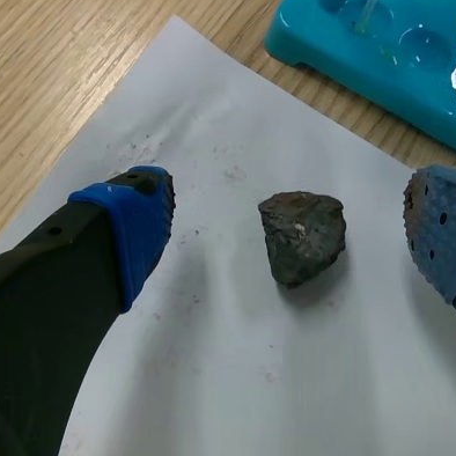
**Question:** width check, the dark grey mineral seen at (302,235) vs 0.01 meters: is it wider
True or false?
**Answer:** True

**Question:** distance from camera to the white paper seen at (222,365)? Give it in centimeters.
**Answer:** 12.3 centimeters

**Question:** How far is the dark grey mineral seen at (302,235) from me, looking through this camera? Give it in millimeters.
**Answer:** 124 millimeters

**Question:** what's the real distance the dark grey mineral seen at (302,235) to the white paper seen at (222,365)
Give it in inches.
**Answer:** 1.6 inches

